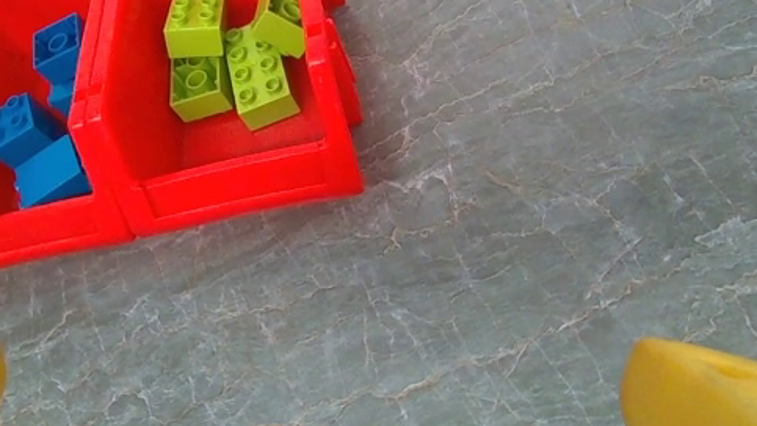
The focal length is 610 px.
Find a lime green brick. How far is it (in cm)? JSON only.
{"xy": [193, 25], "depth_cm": 34.4}
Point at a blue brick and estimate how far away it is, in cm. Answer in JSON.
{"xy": [19, 127], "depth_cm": 36.0}
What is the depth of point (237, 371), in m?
0.289
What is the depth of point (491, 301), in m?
0.267
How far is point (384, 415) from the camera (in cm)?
25.8
